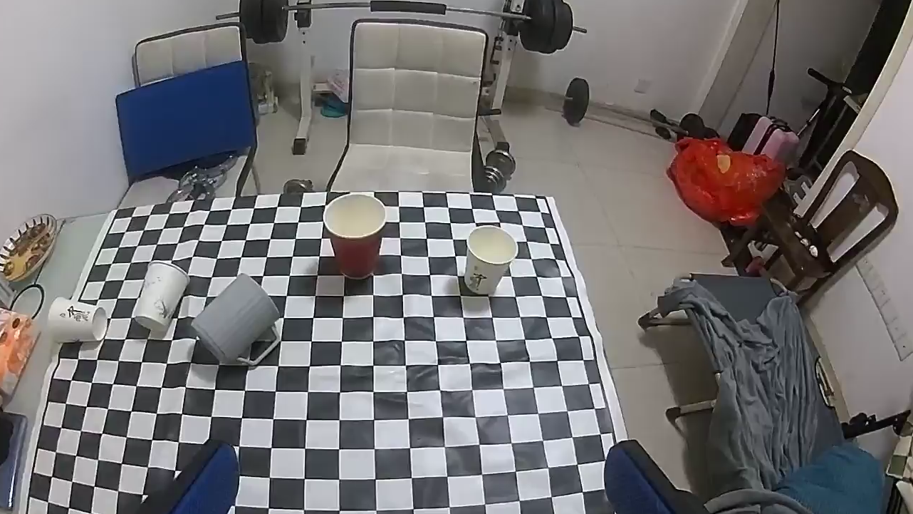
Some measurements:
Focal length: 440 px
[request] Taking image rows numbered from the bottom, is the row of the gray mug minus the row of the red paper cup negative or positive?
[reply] negative
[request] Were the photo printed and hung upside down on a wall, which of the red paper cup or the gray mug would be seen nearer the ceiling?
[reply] the gray mug
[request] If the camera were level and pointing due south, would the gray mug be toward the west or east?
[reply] east
